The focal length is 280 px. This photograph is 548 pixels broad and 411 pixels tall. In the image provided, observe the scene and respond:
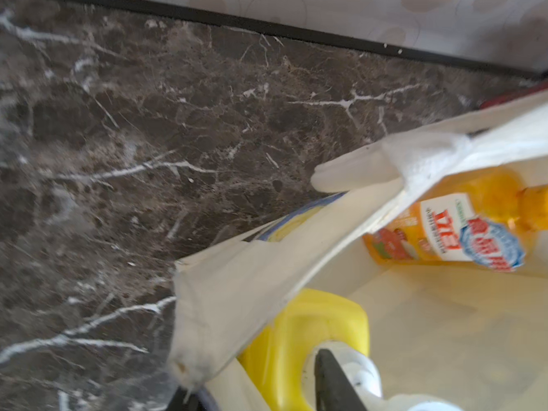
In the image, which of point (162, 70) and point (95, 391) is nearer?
point (95, 391)

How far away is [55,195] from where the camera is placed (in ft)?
1.03

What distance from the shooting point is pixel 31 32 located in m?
0.33

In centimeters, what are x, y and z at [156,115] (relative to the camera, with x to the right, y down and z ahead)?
(-15.6, -11.1, 36.4)

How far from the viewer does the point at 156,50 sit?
1.234 ft

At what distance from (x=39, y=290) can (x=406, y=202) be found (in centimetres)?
37.6

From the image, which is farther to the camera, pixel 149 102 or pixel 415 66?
pixel 415 66

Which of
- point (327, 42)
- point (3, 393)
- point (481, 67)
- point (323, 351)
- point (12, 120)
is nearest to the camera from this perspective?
point (323, 351)

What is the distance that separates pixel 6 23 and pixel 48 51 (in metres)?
0.05

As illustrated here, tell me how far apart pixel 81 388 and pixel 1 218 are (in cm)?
19.7

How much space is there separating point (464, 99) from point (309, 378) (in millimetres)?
598

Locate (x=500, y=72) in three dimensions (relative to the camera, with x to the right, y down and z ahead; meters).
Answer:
(0.466, -0.257, 0.591)

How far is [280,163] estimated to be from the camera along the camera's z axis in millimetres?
407

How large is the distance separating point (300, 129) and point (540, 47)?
54.8 cm

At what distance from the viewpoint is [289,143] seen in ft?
1.37

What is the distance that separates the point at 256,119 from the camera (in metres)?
0.41

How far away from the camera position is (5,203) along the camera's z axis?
29.9cm

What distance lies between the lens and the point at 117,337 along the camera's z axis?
0.31 meters

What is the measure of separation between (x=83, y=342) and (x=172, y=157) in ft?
0.75

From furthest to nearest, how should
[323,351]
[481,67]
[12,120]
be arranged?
[481,67] > [12,120] > [323,351]

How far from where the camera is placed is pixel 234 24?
17.09 inches

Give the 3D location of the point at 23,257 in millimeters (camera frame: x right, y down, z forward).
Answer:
(-279, 54, 296)

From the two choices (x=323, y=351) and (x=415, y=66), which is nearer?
(x=323, y=351)
